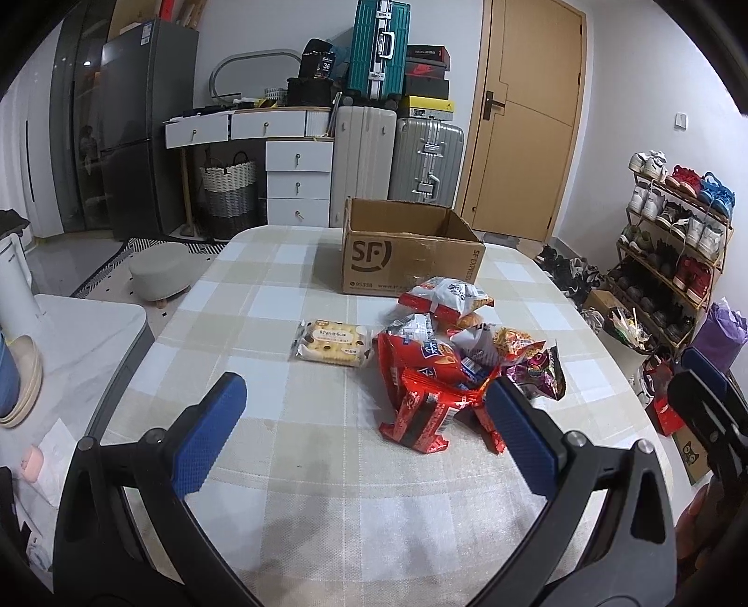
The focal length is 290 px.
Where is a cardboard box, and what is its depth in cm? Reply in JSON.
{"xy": [396, 245], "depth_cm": 43.8}
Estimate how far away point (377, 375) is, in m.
0.34
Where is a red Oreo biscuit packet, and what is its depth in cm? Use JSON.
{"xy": [429, 405], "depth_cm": 24.5}
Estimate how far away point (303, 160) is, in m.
1.42
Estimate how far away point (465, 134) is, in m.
1.76
